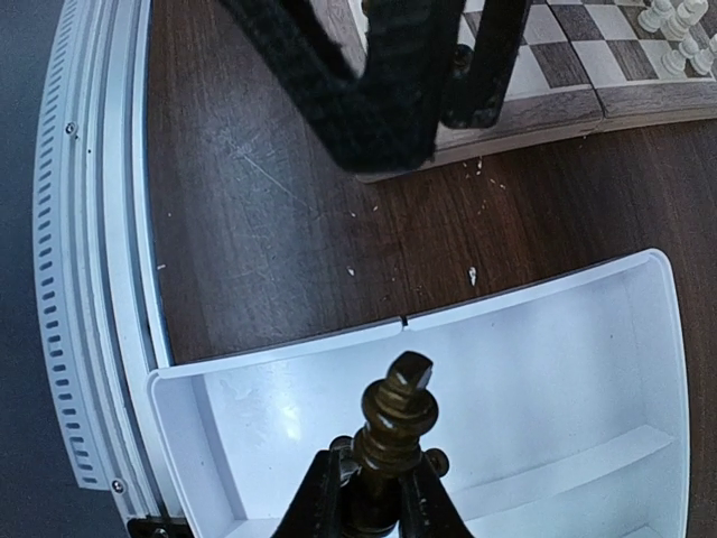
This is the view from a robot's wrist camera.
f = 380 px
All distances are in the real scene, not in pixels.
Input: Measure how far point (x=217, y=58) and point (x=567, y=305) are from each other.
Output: 27.1 cm
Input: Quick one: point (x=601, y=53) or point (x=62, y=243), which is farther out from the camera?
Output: point (x=62, y=243)
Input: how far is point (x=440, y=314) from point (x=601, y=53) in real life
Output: 18.4 cm
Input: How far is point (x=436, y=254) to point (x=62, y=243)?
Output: 26.5 cm
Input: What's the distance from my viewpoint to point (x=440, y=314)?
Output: 15.4 cm
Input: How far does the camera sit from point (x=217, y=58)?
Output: 22.4 cm
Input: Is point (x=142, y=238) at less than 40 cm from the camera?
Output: yes
